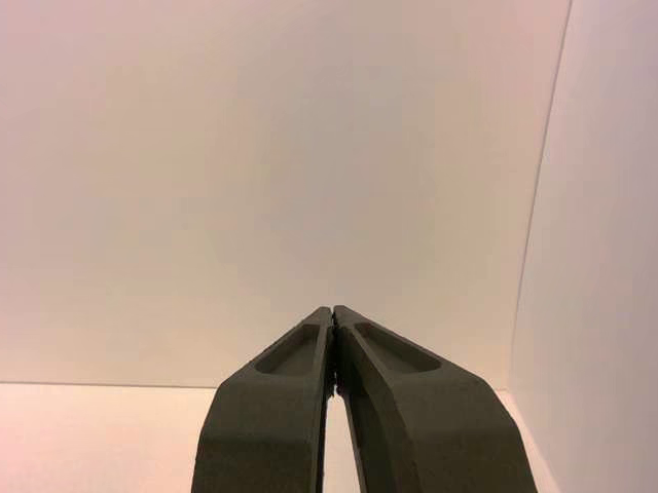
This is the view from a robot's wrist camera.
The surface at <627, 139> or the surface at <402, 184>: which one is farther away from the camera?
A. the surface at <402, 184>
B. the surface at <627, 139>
A
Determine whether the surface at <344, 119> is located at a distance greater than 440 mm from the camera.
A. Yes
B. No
B
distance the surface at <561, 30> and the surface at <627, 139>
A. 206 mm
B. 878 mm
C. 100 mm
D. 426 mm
C
